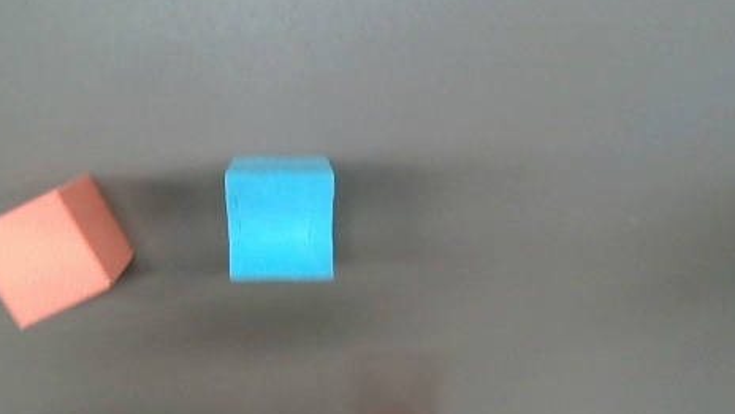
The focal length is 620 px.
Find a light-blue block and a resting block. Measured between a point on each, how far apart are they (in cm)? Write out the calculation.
Light-blue block: pixel (279, 197), depth ≈ 33.5 cm
Resting block: pixel (57, 249), depth ≈ 33.3 cm
Offset in the image plane ≈ 12.4 cm
Depth offset = 33.5 − 33.3 = 0.2 cm
Straight-line distance = √(offset in the image plane² + depth offset²) = √(12.4² + 0.2²) = 12.4 cm
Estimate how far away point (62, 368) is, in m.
0.424
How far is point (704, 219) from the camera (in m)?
0.410
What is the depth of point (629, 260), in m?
0.417
